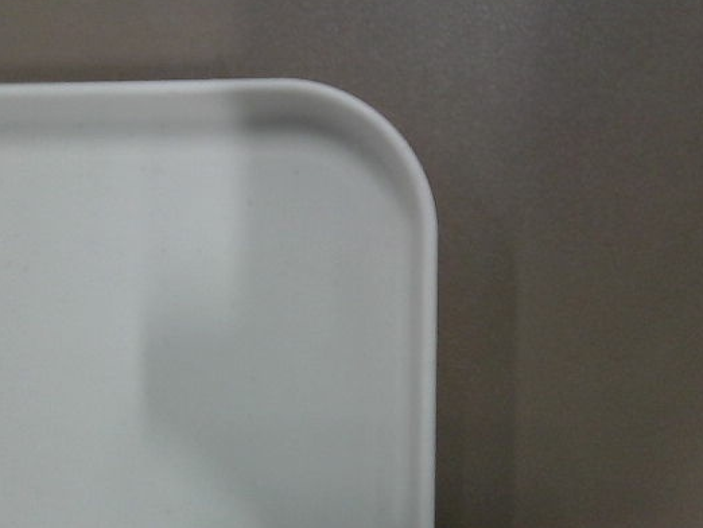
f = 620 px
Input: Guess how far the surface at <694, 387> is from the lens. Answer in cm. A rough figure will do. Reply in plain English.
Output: That's 14 centimetres.
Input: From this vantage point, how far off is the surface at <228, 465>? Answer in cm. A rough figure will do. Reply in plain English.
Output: Somewhere near 15 centimetres.
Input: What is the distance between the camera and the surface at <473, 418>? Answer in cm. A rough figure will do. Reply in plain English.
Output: Roughly 15 centimetres from the viewpoint.
